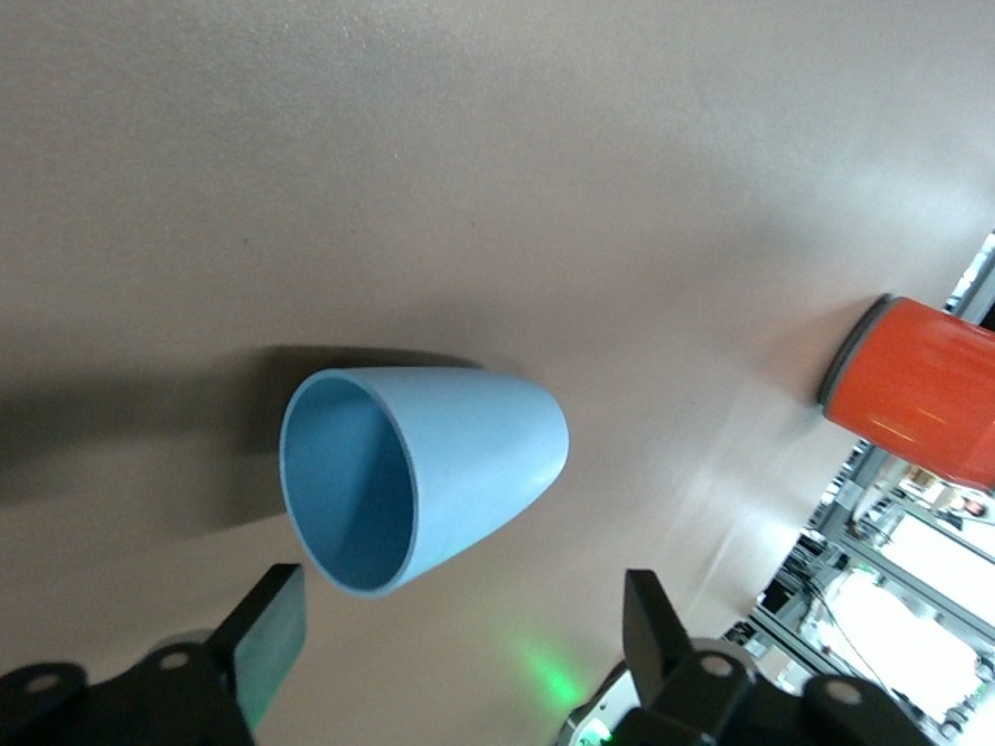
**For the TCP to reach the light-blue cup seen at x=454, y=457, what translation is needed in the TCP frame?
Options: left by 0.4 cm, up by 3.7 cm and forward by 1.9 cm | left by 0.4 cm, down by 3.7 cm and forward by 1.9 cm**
left by 0.4 cm, up by 3.7 cm and forward by 1.9 cm

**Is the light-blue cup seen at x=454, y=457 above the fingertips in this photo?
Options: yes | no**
yes

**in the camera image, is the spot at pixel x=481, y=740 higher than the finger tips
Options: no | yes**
no

